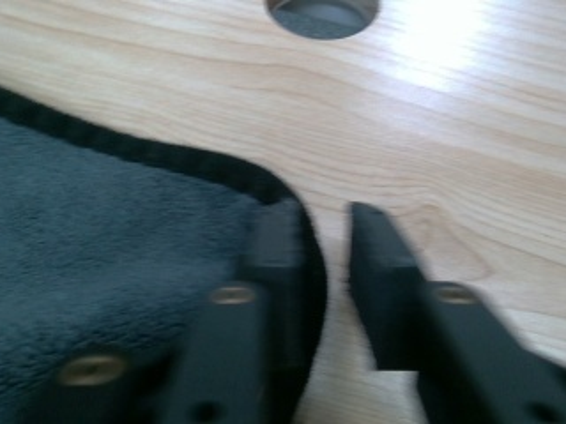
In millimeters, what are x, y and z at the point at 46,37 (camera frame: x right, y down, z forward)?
(-97, -72, 159)

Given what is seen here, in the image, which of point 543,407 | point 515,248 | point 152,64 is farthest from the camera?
point 152,64

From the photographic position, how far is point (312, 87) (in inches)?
5.81

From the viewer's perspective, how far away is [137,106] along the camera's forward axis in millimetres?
144

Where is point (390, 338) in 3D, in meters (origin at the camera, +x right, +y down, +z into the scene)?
(0.021, 0.024, 0.073)

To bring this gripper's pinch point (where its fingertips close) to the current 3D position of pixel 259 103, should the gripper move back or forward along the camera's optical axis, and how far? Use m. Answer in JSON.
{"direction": "forward", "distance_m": 0.032}

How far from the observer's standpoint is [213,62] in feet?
0.50

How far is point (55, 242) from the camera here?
0.345 feet

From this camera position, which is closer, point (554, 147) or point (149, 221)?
point (149, 221)

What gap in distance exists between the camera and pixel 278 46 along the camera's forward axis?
0.16m

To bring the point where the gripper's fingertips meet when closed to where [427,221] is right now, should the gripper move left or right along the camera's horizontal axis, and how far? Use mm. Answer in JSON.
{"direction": "right", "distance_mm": 36}

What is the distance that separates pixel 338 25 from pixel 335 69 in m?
0.03

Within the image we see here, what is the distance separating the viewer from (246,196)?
4.49 inches

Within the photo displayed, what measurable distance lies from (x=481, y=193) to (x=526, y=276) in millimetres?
30

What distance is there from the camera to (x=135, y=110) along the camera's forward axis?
0.14m

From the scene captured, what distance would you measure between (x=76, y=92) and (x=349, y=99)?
104 millimetres

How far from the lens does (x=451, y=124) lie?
139 mm

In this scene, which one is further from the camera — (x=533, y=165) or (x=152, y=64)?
(x=152, y=64)

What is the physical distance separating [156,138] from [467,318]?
10.8 cm

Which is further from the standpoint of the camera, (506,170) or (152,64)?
(152,64)

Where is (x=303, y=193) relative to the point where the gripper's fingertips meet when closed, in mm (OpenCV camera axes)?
(-4, -13, 15)

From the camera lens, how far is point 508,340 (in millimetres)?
56

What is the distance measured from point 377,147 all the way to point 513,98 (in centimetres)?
5.9

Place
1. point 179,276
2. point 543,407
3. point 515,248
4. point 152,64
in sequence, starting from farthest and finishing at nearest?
point 152,64 → point 515,248 → point 179,276 → point 543,407

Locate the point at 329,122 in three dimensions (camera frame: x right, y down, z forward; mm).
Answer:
(17, -33, 141)

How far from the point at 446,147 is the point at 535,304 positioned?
2.29 inches

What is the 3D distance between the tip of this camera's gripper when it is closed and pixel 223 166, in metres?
0.04
